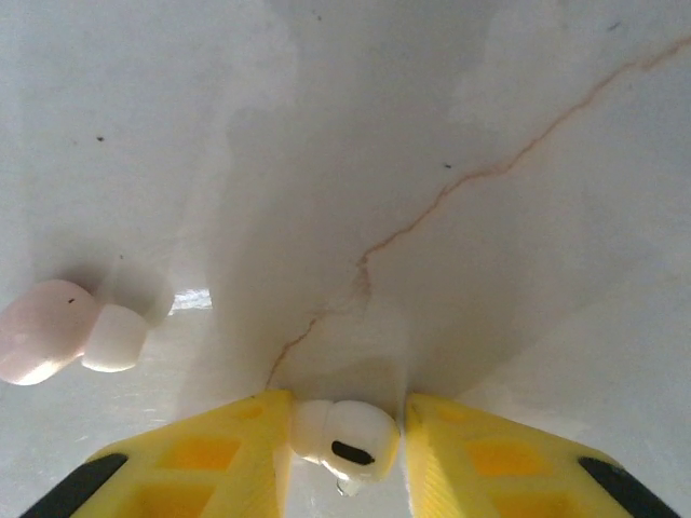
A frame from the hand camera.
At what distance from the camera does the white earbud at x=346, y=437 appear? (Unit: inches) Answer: 3.2
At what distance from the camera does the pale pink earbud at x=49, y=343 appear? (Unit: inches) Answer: 2.8
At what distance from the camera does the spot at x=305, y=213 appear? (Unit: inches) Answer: 2.6
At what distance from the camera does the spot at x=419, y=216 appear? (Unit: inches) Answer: 2.6
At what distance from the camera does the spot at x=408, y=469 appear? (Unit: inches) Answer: 3.6
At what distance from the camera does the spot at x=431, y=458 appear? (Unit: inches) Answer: 2.8
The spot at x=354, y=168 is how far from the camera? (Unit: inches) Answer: 2.5
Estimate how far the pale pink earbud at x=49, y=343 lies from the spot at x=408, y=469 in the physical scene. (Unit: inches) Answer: 2.9
